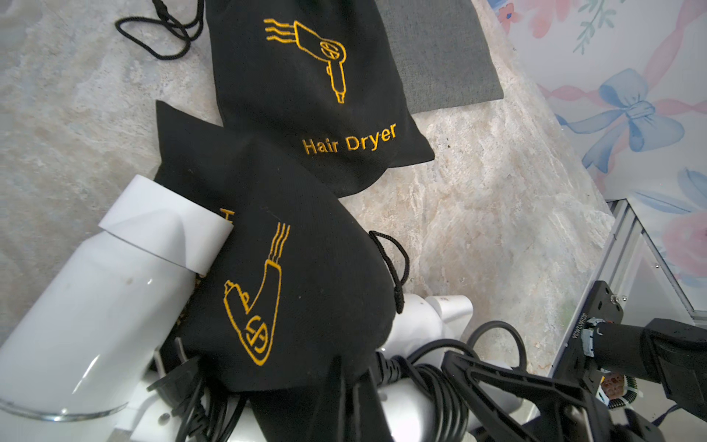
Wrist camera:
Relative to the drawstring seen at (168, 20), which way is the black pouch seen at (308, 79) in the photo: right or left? right
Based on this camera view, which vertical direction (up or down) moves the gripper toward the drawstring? up
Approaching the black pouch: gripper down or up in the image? up
